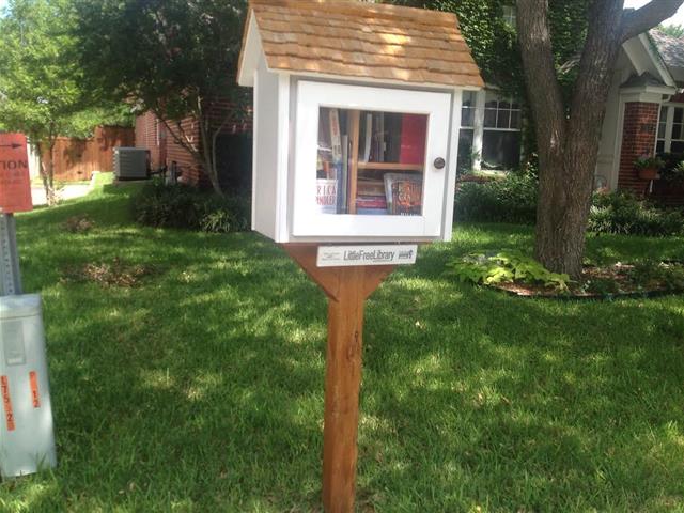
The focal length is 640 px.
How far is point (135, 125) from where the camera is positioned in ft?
84.5

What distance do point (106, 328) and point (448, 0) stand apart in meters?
11.3

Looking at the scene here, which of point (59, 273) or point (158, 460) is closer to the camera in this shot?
point (158, 460)

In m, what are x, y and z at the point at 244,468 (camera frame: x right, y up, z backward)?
(-0.47, -1.02, -3.10)

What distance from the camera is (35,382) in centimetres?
302

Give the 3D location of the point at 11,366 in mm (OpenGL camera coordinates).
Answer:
(-1527, -506, -2973)

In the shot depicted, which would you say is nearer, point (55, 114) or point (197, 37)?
point (197, 37)

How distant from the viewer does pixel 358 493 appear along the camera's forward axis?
9.82 feet

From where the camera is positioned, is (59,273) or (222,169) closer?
(59,273)

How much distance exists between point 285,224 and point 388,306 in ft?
11.6

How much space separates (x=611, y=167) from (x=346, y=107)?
13.0 meters

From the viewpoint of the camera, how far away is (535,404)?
379 cm

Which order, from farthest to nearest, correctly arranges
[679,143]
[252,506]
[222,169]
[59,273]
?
[679,143] > [222,169] > [59,273] > [252,506]

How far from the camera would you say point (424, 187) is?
8.02ft

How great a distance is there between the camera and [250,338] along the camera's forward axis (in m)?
4.81

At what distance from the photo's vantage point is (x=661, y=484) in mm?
2977

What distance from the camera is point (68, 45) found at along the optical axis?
11.8 meters

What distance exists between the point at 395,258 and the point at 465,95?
12697 millimetres

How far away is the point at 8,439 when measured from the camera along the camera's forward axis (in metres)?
3.00

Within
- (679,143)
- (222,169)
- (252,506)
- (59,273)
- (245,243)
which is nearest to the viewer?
(252,506)

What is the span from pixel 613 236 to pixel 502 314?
5.40 m

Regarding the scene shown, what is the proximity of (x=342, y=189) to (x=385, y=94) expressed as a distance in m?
0.38

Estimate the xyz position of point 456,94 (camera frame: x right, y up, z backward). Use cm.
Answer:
(43, 61, -244)
